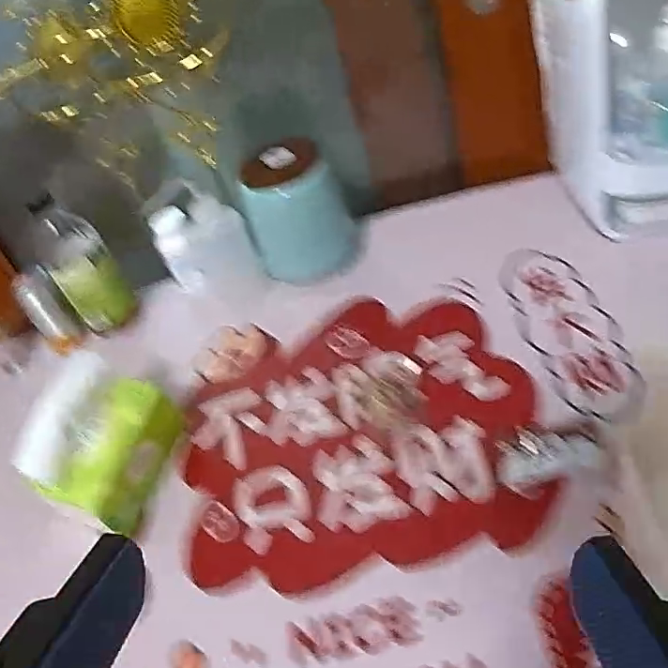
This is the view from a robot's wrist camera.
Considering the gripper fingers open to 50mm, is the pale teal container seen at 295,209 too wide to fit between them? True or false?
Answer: true
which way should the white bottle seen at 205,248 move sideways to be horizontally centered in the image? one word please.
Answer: right
